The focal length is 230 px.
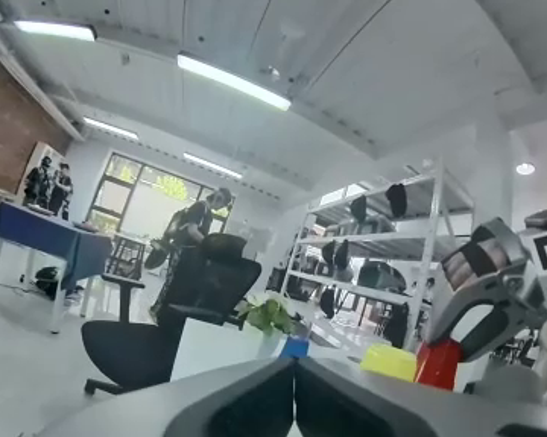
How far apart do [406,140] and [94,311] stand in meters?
3.902

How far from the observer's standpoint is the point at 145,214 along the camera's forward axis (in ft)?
15.317

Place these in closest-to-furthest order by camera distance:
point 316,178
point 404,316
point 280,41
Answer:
point 404,316
point 280,41
point 316,178

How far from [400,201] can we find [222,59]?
2349mm

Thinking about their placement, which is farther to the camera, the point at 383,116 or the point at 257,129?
the point at 257,129

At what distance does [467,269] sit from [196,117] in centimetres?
411.2

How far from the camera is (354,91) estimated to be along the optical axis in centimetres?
223.0

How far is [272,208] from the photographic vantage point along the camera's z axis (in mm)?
5616

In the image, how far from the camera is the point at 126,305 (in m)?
1.068

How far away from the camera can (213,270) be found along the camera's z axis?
1256 millimetres

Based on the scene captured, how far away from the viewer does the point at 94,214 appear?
4.426 metres

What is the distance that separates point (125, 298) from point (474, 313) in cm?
208.9

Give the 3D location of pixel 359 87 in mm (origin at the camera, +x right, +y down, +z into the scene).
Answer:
(857, -1381, 2154)

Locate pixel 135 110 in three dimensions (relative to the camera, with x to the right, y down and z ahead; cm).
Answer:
(-247.4, -199.8, 373.3)

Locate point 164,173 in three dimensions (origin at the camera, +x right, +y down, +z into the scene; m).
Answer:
(-2.416, -1.030, 4.938)

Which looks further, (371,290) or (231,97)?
(231,97)

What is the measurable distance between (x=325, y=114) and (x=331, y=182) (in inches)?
62.47

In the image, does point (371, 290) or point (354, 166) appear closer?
point (371, 290)

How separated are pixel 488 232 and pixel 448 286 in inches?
3.71

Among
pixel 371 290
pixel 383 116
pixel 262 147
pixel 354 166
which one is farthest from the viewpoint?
pixel 262 147

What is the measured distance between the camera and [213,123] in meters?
3.679

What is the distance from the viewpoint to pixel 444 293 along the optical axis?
7.89 inches

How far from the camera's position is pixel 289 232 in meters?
5.603
